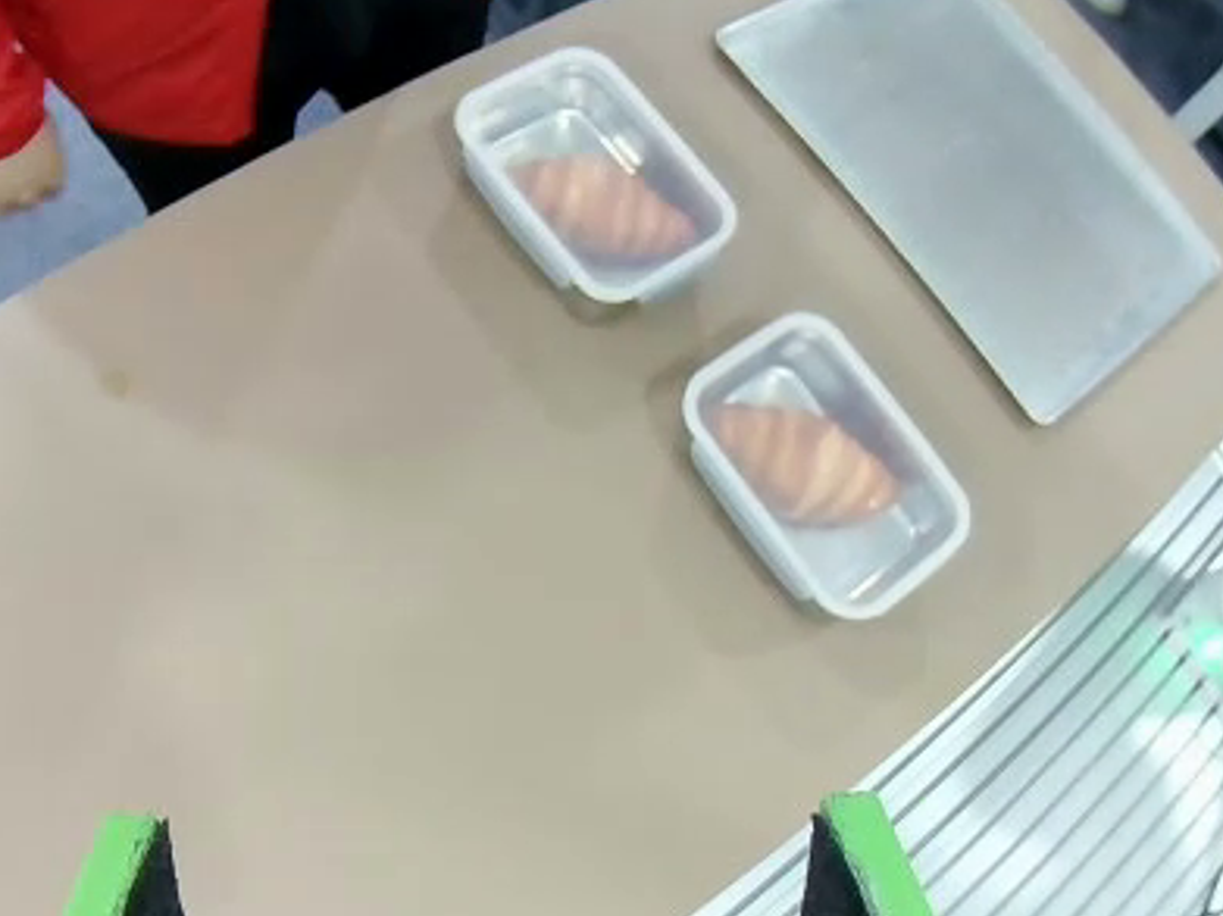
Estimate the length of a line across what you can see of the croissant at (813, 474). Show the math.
Real span ~ 11.9 cm
Edges: (731, 404), (864, 517)
Span in pixels = sqrt((864 - 731)**2 + (517 - 404)**2) = 175 px
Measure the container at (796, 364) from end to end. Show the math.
Real span ~ 19.5 cm
Edges: (728, 351), (915, 590)
Span in pixels = sqrt((915 - 728)**2 + (590 - 351)**2) = 303 px
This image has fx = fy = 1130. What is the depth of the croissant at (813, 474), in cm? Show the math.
Distance from the camera = focal length * real span / span in pixels = 1130 * 11.9 / 175 = 76.8 cm
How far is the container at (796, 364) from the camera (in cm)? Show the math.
Distance from the camera = focal length * real span / span in pixels = 1130 * 19.5 / 303 = 72.7 cm
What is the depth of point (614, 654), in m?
0.709
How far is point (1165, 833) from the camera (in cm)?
85.6
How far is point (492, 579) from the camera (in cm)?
71.4
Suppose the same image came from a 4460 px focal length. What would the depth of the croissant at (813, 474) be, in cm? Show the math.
Distance from the camera = focal length * real span / span in pixels = 4460 * 11.9 / 175 = 303.3 cm
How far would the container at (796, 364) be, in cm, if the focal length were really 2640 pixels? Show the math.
Distance from the camera = focal length * real span / span in pixels = 2640 * 19.5 / 303 = 169.9 cm
